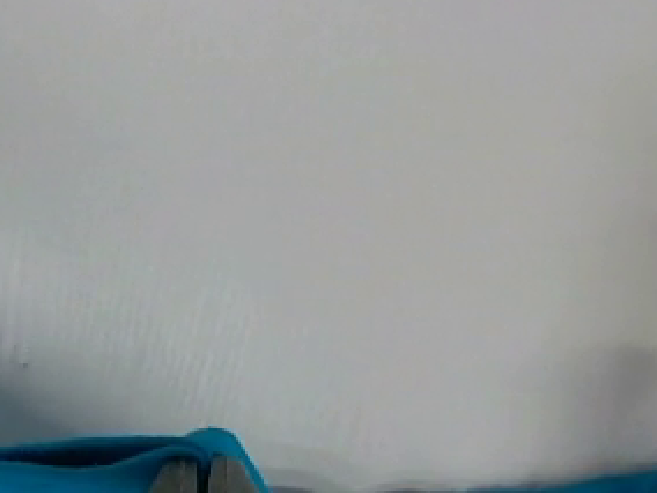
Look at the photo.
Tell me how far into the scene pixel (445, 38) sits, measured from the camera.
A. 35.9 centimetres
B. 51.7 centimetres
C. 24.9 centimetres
A.
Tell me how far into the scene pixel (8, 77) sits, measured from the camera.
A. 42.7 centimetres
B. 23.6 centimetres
B.
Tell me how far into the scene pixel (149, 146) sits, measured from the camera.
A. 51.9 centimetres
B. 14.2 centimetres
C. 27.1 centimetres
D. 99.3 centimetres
C.
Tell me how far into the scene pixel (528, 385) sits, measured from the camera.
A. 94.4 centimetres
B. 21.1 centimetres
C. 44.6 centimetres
C.
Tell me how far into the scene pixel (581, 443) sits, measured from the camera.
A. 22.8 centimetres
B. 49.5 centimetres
B.
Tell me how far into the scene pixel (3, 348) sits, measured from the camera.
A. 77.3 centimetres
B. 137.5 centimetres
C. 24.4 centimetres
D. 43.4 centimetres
C.
